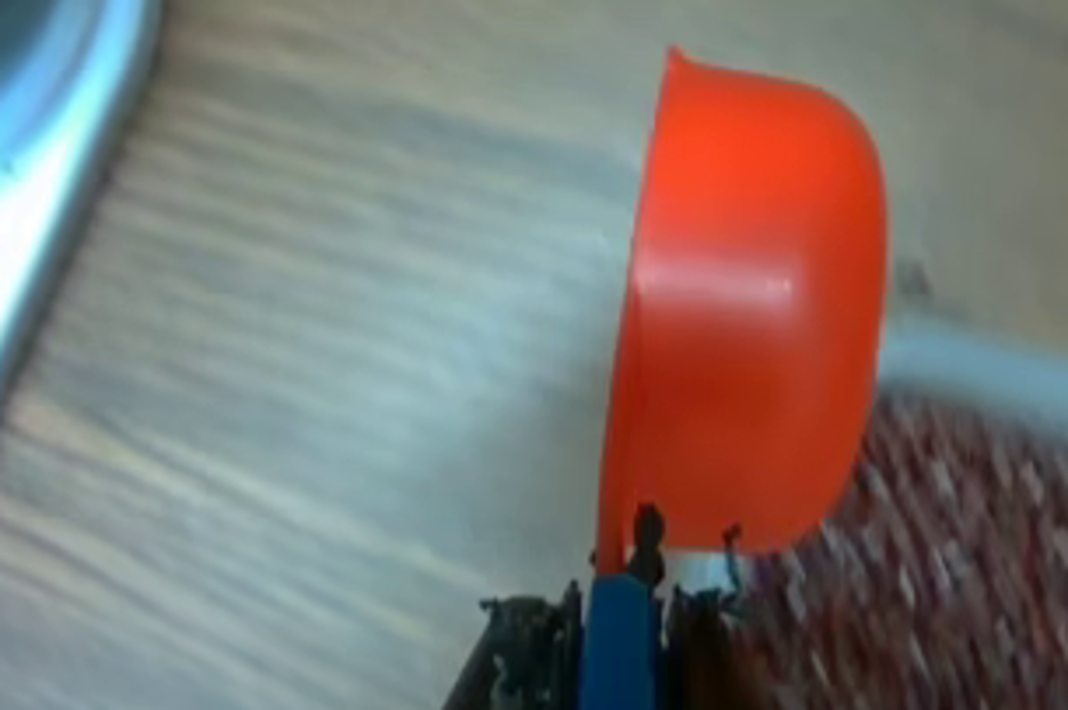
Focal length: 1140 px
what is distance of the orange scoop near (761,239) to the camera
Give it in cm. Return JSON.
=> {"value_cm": 12.1}
